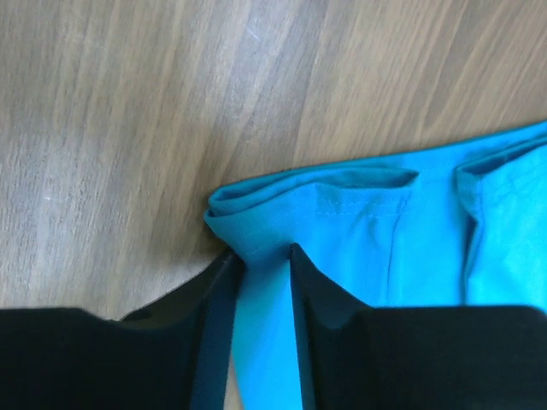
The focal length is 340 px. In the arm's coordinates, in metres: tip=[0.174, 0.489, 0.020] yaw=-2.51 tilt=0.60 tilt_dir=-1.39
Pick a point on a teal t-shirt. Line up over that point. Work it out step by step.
Teal t-shirt: pixel (438, 226)
Where the gripper would land: (262, 251)
Gap right in the image ≈ 0.095 m
Gap up in the image ≈ -0.001 m
Image right, in the arm's axes = (cos(yaw), sin(yaw)) = (cos(-2.51), sin(-2.51)) = (-0.807, -0.590)
Image up, in the arm's axes = (-sin(yaw), cos(yaw)) = (0.590, -0.807)
Move = gap right × image right + gap up × image up = 0.095 × (-0.807, -0.590) + (-0.001) × (0.590, -0.807) = (-0.077, -0.055) m
Target = tip + move = (0.174, 0.489) + (-0.077, -0.055) = (0.097, 0.434) m
Distance to move = √((-0.077)² + (-0.055)²) = 0.095 m
Lined up before the move (within 0.02 m)? 0.095 ≥ 0.02, so no
